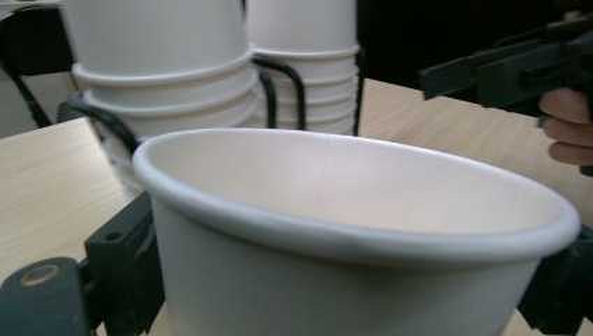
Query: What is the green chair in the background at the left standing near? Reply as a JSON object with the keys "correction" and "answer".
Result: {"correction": "The chair is black, not green.", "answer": "It is near the table."}
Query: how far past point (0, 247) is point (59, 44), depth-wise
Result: Roughly 55.9 centimetres
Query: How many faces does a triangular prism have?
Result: A triangular prism has five faces.
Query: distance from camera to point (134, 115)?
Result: Roughly 13.2 centimetres
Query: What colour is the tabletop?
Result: The tabletop is a light wood colour.
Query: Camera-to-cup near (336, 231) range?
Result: Roughly 4.1 centimetres
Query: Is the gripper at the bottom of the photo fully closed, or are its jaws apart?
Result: Open, with its jaws apart.
